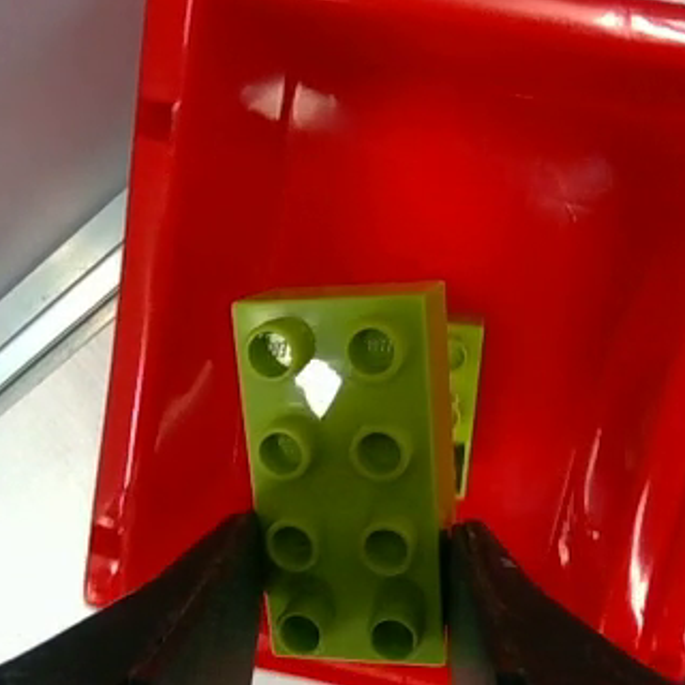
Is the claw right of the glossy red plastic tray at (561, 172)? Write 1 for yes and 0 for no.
0

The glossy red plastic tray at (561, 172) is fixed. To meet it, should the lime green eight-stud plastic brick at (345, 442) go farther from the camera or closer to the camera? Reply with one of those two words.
Farther.

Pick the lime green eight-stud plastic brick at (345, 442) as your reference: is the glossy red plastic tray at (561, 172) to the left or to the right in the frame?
Right.

